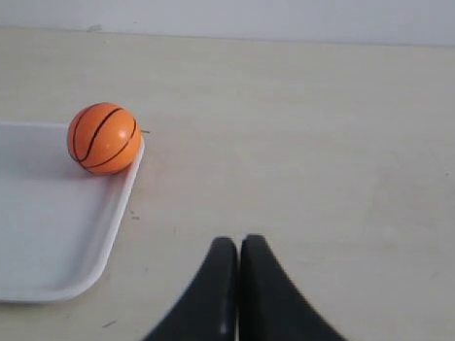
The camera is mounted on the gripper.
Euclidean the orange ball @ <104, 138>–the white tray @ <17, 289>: 12.5 cm
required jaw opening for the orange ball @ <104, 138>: 5.8 cm
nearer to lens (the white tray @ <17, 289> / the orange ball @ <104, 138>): the white tray
